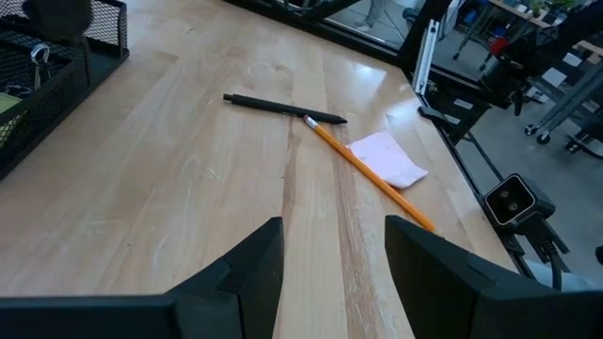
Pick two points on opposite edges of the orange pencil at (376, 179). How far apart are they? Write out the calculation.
Physical span ≈ 17.5 cm
Edges: (304, 116), (434, 230)
Span in pixels = √((434 - 304)² + (230 - 116)²) = 173 px
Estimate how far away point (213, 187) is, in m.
0.225
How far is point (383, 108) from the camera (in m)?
0.445
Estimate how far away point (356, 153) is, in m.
0.325
